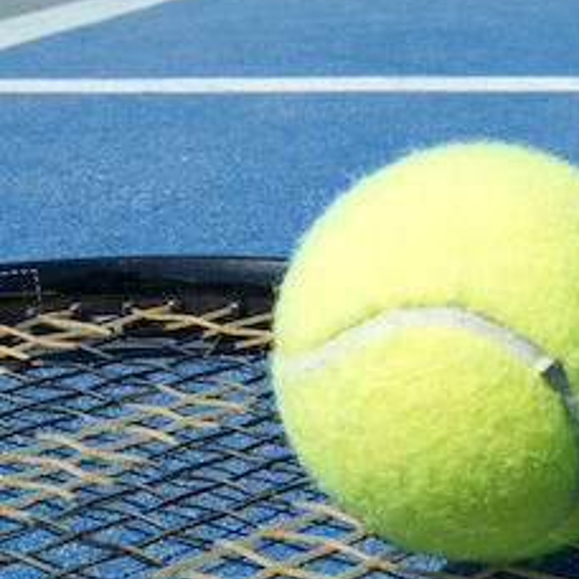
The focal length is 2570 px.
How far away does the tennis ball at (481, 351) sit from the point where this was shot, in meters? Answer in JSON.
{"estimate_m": 0.406}
